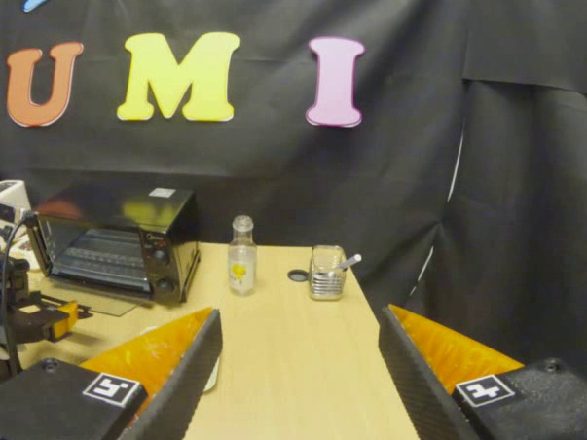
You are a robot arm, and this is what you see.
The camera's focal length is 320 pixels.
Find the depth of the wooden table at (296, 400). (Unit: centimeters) 41.3 centimeters.
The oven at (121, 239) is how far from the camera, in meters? 0.690 meters.
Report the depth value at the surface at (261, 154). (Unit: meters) 0.872 meters.
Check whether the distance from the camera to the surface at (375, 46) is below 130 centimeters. Yep.
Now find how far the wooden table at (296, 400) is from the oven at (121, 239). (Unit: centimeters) 57.2 centimeters.
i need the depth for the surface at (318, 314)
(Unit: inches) 24.5 inches.
